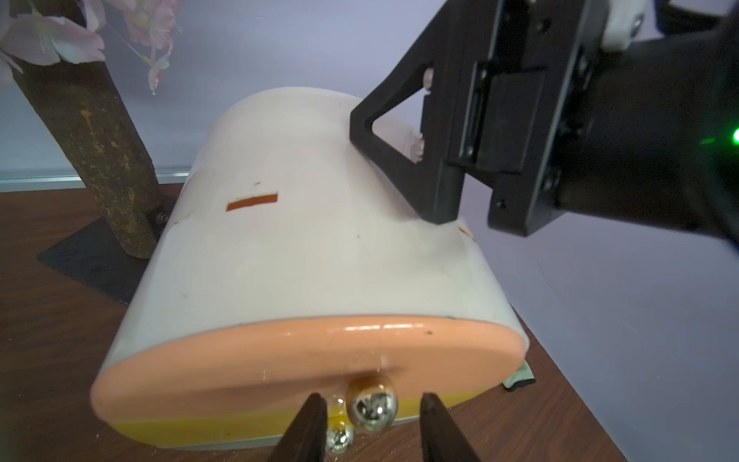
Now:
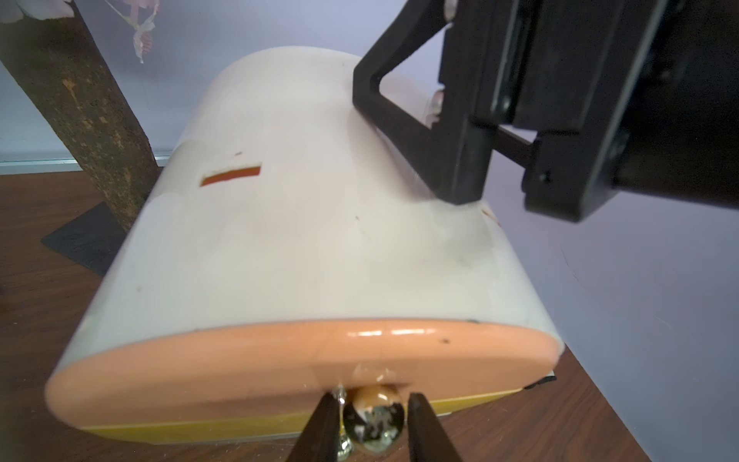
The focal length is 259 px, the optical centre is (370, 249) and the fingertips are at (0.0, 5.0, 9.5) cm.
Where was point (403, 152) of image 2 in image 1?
[393, 180]
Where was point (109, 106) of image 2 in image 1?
[120, 132]
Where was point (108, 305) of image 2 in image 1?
[145, 310]
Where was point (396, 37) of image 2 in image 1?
[386, 93]
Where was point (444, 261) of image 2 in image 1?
[427, 268]
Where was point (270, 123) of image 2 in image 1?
[281, 153]
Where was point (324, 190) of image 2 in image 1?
[327, 207]
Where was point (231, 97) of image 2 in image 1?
[245, 129]
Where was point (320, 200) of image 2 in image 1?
[324, 215]
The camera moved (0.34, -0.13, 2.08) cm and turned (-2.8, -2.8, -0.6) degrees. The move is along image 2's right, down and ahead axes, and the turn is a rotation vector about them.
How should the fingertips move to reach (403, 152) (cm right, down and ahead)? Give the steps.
Match in image 1: (393, 180)
Lens distortion: small
Without the rotation = (393, 180) rotated by (2.8, 2.8, 0.6) degrees = (407, 166)
Shift in y = 166 − 152 = 14 px
Pixels from centre = 166 − 249 = -83 px
Depth = (focal length × move down − pixels from centre × move ahead) / shift = (259 × (-0.13) − (-83) × 2.08) / 14 = (-33.67 − (-172.64)) / 14 = 138.97 / 14 = 9.9 cm
Right of the camera ≈ 1.3 cm
Down from the camera ≈ -3.5 cm
Offset = (right, down, depth) − fingertips = (1.3, -3.5, 9.9) − (0.0, 5.0, 9.5) = (1.3, -8.5, 0.4) cm
Would the fingertips close on that exact spot? no
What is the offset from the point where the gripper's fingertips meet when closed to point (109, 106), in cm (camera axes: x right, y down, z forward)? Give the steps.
Match in image 1: (120, 132)
Lens distortion: small
Without the rotation = (120, 132) rotated by (2.8, 2.8, 0.6) degrees = (139, 120)
Shift in x = 139 − 109 = 30 px
Pixels from centre = 139 − 370 = -231 px
Depth = (focal length × move right − pixels from centre × move ahead) / shift = (259 × 0.34 − (-231) × 2.08) / 30 = (88.06 − (-480.48)) / 30 = 568.54 / 30 = 19.0 cm
Right of the camera ≈ -19.1 cm
Down from the camera ≈ -9.9 cm
Offset = (right, down, depth) − fingertips = (-19.1, -9.9, 19.0) − (0.0, 5.0, 9.5) = (-19.1, -14.9, 9.5) cm
Would the fingertips close on that exact spot? no
